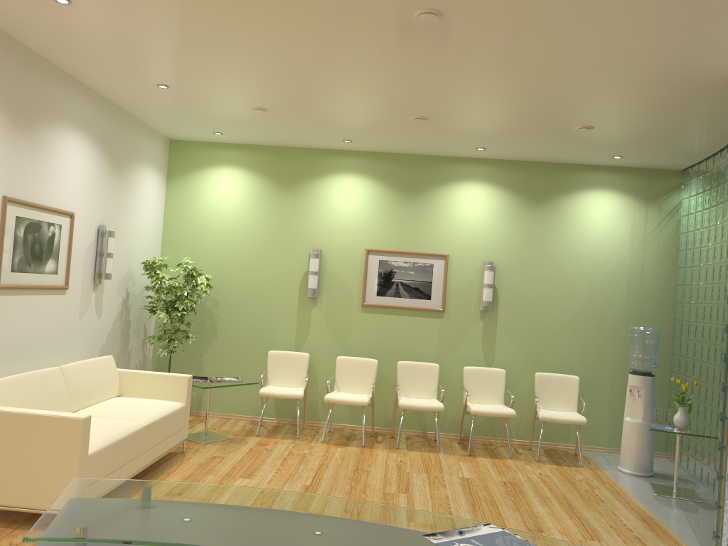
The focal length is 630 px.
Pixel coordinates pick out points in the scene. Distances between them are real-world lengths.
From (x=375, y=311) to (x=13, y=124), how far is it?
4261 millimetres

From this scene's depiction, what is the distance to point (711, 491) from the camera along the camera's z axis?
5.97 m

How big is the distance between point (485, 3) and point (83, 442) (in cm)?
362

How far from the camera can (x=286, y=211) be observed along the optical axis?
767 centimetres

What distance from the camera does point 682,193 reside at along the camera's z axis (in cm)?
736

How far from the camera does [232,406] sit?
7.64 meters

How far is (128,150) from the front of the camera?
21.9ft

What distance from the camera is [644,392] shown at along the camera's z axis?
6.44 metres

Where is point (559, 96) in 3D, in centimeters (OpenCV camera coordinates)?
(157, -142, 508)

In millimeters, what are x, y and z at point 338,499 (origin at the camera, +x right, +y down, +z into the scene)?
(-67, 587, 1635)

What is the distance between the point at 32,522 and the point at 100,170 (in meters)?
3.32

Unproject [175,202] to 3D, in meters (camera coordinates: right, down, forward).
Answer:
(-2.32, -0.86, 7.76)

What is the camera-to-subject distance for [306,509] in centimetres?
155

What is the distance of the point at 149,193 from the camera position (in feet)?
24.0

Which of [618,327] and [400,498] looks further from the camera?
[618,327]

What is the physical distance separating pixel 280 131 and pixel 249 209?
117 centimetres

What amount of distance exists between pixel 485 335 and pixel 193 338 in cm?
338

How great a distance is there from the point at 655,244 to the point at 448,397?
300 centimetres

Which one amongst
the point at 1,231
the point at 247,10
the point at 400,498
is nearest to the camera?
the point at 247,10

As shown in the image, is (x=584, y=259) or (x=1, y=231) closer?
(x=1, y=231)

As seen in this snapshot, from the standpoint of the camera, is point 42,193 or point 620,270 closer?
point 42,193

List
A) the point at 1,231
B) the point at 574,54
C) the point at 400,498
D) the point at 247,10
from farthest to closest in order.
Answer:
the point at 400,498 > the point at 1,231 > the point at 574,54 > the point at 247,10

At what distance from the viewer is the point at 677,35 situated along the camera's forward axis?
3806 millimetres
